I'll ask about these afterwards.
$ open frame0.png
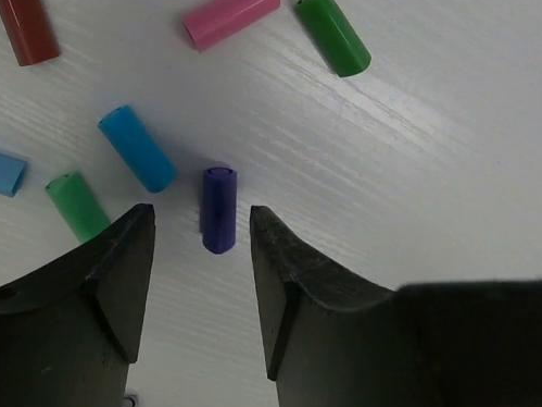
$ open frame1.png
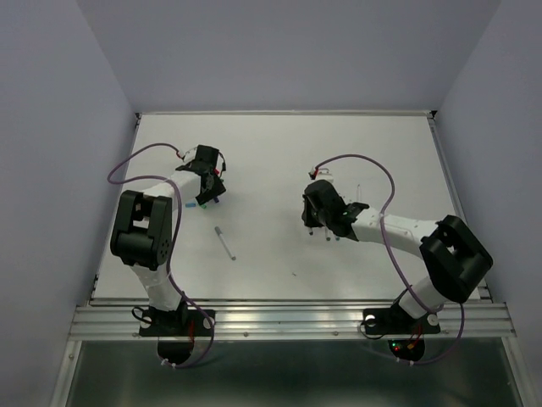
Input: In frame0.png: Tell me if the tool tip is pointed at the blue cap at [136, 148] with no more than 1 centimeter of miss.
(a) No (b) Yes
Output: (a) No
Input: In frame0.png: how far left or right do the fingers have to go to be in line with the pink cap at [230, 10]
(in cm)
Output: Right 1.0 centimeters.
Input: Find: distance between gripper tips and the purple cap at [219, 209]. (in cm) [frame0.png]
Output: 0.8 centimeters.
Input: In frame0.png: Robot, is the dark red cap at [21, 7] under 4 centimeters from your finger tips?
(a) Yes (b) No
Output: (b) No
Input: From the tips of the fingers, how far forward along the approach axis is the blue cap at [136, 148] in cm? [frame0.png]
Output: 1.5 centimeters.
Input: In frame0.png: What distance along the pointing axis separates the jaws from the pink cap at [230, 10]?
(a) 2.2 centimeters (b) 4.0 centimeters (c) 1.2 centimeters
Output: (b) 4.0 centimeters
